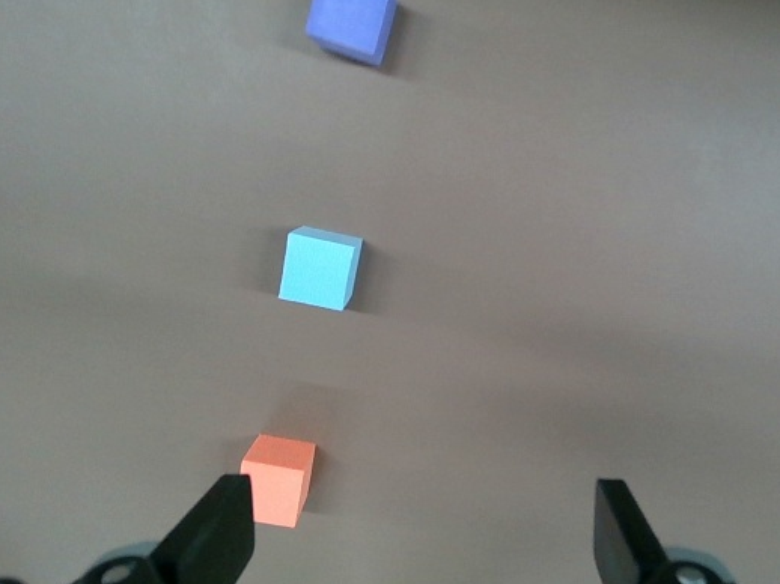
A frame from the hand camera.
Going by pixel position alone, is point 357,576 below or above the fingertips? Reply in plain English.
Point 357,576 appears below the fingertips in the photo.

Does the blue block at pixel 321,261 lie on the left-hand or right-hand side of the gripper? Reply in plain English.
The blue block at pixel 321,261 is positioned to the gripper's left.

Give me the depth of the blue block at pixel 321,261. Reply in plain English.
The estimated depth of the blue block at pixel 321,261 from the camera is 520 mm.

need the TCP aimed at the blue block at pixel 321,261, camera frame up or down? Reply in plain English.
The gripper, to aim squarely at the blue block at pixel 321,261, must move in the image up.

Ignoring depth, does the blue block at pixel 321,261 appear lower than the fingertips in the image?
No.

